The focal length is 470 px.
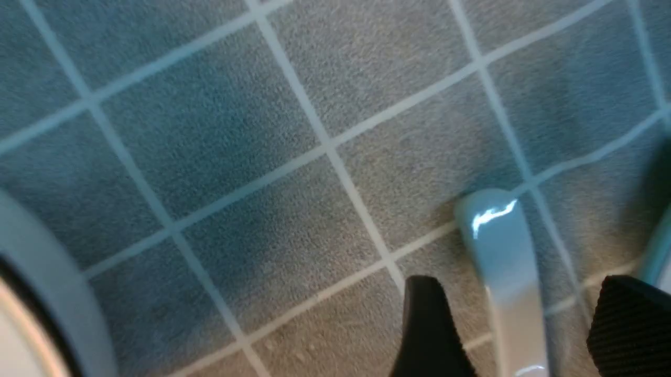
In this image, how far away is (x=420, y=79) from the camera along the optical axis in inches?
4.80

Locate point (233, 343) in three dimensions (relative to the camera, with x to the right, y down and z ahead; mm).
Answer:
(-28, 41, 129)

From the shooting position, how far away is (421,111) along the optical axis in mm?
124

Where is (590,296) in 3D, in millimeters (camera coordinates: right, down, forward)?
(60, 24, 112)

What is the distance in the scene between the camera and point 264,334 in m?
0.130

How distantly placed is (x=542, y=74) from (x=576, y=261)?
5.5cm

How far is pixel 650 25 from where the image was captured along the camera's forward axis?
127 millimetres

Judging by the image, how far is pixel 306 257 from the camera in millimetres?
127

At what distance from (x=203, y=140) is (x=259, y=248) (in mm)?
31

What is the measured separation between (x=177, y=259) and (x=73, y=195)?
0.029 meters

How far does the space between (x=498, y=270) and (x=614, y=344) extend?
0.033 m

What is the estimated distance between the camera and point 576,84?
0.127 m

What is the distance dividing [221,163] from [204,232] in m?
0.019

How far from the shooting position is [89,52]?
0.110m

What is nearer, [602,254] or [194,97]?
[194,97]

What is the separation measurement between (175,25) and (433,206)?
3.12 inches

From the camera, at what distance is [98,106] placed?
11.3cm

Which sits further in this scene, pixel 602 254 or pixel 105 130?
pixel 602 254

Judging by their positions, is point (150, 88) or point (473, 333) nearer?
point (150, 88)

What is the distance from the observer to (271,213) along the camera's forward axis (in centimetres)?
12.3

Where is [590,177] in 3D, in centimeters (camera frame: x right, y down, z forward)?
(7.1, -0.5, 13.3)
